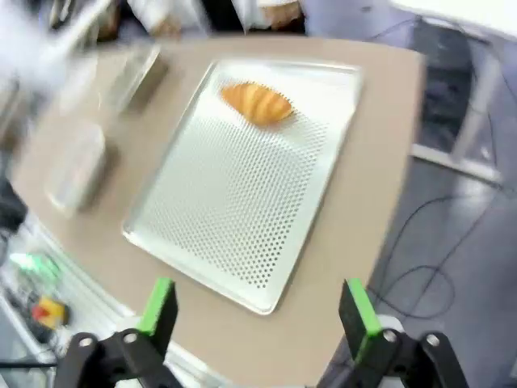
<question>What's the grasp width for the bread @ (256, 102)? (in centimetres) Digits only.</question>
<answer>6.3</answer>
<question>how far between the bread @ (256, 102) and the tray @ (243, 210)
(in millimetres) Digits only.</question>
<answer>169</answer>
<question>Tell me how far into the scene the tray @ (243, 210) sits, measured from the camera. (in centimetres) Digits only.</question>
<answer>43.5</answer>
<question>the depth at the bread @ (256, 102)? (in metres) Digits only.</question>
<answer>0.441</answer>
